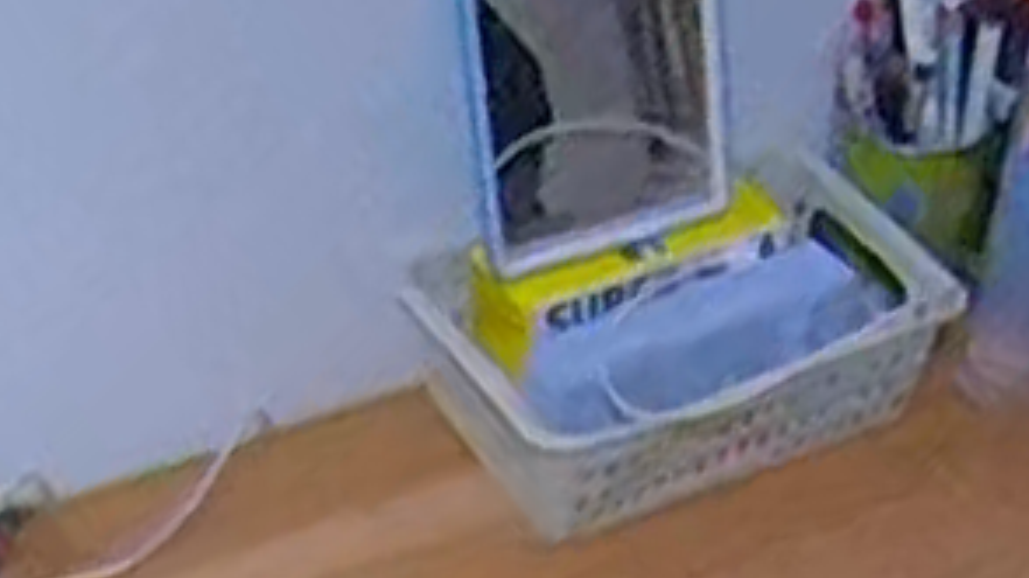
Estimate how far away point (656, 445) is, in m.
0.913
